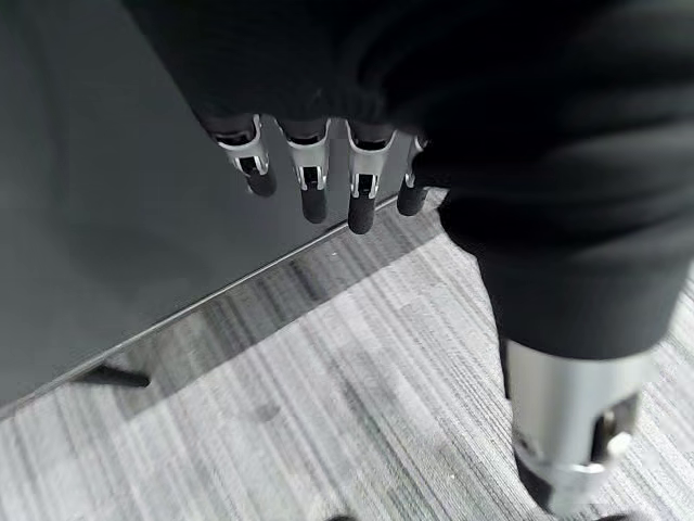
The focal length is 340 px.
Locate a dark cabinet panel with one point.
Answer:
(110,218)

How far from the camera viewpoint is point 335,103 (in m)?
0.074

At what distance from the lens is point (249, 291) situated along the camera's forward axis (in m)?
0.689

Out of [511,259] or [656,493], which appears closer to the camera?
[511,259]

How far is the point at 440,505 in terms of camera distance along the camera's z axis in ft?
1.860

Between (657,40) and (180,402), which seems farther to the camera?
(180,402)

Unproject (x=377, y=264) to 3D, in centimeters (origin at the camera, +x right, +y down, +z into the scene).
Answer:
(5.1, -3.4, 72.6)

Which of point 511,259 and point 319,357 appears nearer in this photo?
point 511,259

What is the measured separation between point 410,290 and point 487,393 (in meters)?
0.242

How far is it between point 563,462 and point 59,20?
279mm

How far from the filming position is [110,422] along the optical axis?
58.7 cm

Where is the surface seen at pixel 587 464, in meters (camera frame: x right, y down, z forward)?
(0.060, 0.047, 0.088)

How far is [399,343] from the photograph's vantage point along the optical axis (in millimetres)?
664

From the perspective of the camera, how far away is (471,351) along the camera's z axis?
66.5 centimetres

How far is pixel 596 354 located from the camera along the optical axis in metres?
0.068

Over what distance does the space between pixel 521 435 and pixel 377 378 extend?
1.832ft

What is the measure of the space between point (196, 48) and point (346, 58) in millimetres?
33

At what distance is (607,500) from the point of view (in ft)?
1.891
